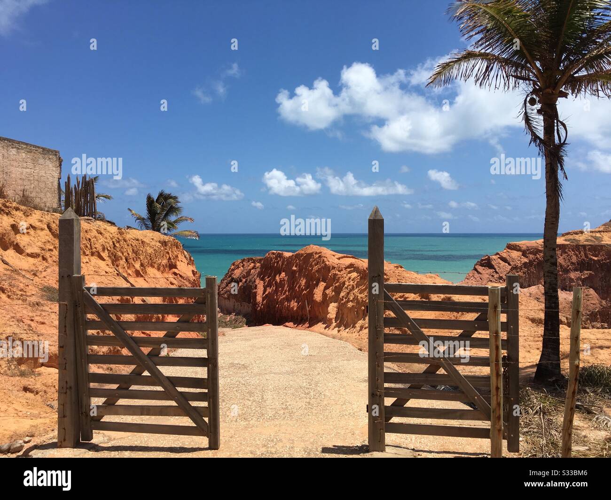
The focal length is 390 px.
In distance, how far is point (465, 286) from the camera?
220 inches

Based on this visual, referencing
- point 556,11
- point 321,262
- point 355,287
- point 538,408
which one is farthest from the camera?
point 321,262

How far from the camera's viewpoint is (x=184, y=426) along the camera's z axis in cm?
567

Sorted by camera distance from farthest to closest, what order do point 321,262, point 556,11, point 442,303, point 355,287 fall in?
point 321,262
point 355,287
point 556,11
point 442,303

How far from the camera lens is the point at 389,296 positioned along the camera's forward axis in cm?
557

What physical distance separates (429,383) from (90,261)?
14.3m

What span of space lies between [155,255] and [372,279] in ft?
58.4

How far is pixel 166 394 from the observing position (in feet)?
18.7

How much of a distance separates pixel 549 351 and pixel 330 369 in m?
5.74

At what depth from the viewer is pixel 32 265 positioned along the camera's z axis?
44.3 feet

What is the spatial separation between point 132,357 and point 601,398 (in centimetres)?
928

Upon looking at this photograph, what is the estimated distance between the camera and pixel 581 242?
68.8ft

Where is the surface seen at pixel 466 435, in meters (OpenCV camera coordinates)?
(2.24, 2.58, 5.42)

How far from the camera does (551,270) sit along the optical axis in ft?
31.3

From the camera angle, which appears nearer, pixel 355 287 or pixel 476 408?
pixel 476 408

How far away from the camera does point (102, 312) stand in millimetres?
5727

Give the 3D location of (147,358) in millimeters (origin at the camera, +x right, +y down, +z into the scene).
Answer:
(-2303, 1592, 5695)

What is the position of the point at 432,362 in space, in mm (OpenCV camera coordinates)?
(1738, 1541, 5352)

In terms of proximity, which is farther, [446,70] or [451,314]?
[451,314]

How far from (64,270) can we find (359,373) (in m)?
8.22

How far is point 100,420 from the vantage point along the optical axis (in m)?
5.88

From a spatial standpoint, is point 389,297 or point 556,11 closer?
point 389,297

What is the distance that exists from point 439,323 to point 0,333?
10.0 m
